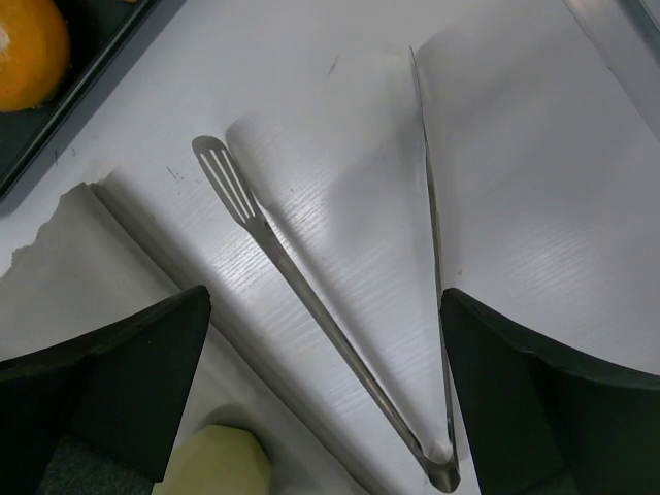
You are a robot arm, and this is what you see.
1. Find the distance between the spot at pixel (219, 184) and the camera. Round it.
0.26 m.
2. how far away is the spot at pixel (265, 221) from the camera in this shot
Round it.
0.26 m.
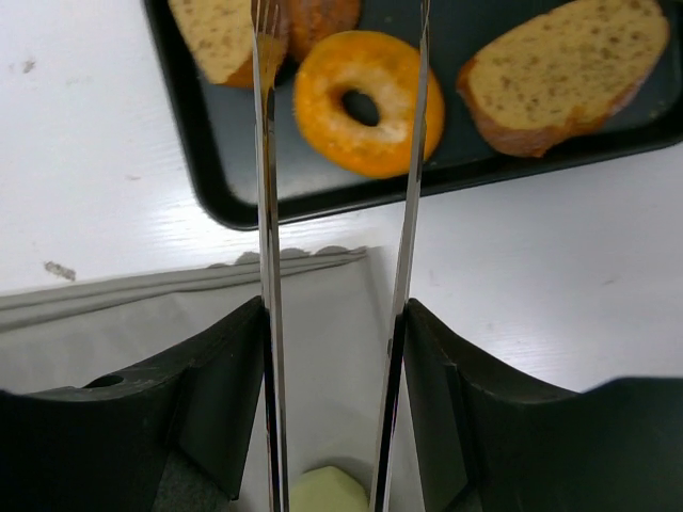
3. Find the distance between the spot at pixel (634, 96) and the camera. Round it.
0.27 m.
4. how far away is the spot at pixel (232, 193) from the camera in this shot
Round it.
0.32 m.
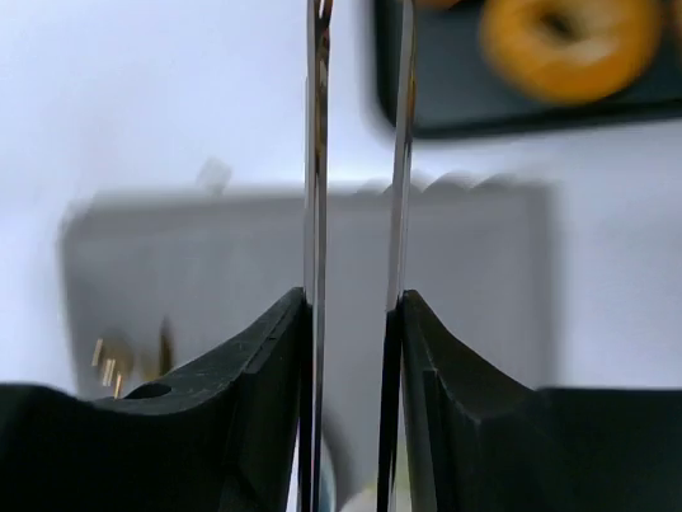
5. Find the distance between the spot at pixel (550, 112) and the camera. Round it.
0.32 m.
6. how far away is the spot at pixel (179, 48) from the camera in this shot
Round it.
0.45 m.
